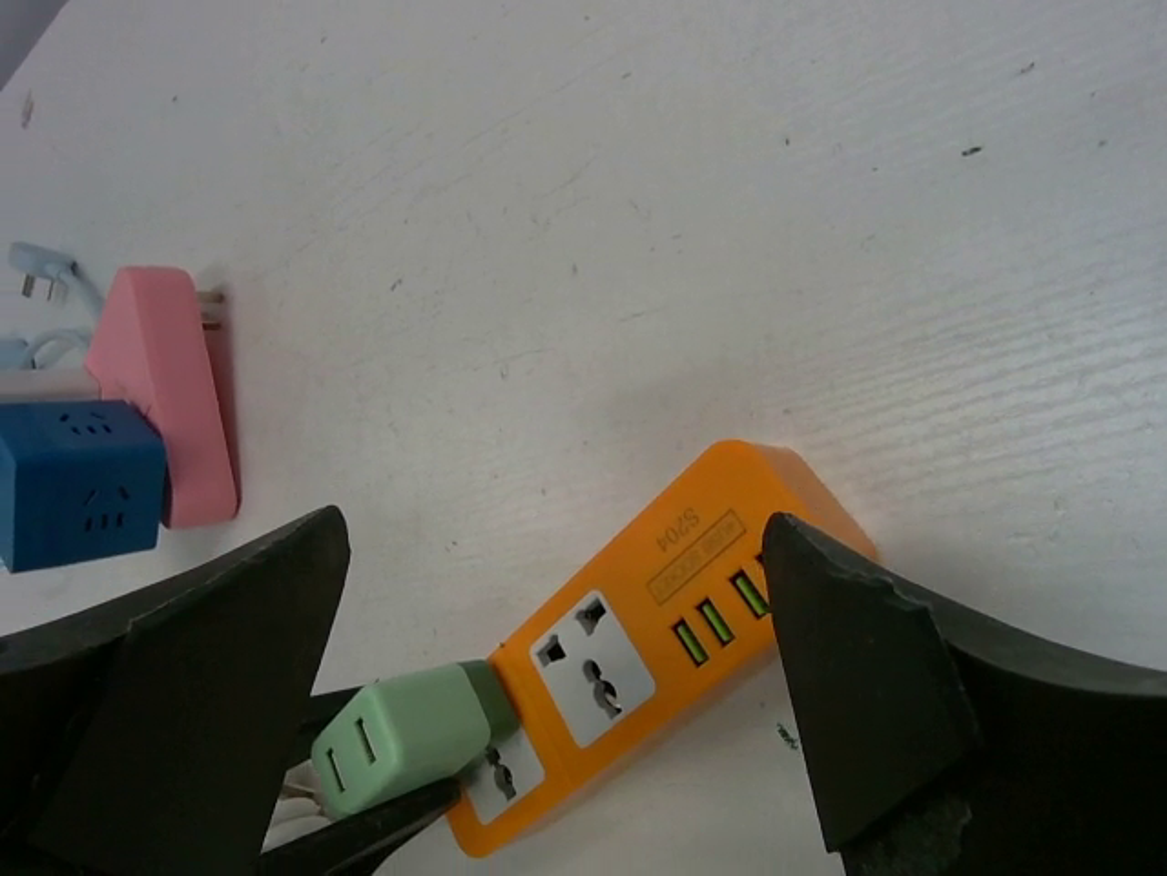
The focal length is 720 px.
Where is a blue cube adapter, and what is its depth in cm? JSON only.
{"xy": [82, 484], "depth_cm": 31.3}
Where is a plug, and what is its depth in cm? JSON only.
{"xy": [392, 740], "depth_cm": 18.6}
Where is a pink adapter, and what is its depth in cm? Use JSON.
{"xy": [174, 393], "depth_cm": 35.3}
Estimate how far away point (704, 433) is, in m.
0.223
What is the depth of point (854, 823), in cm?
9.9
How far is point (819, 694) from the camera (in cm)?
11.3
